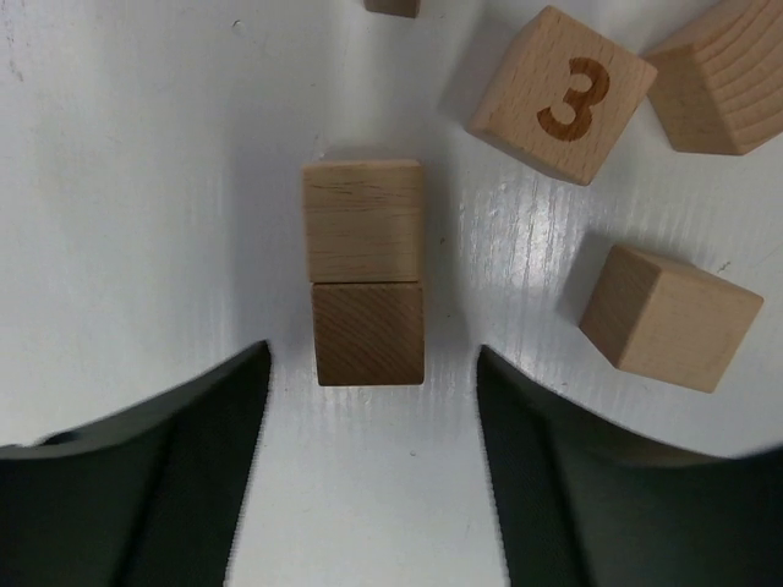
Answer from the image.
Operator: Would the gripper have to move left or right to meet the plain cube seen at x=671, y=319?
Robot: right
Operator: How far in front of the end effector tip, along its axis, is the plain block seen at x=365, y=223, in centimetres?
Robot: 0.8
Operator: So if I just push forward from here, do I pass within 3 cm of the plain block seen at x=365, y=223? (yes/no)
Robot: No
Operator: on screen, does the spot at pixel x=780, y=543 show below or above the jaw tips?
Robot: Below
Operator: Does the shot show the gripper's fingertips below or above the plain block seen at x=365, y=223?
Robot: Below
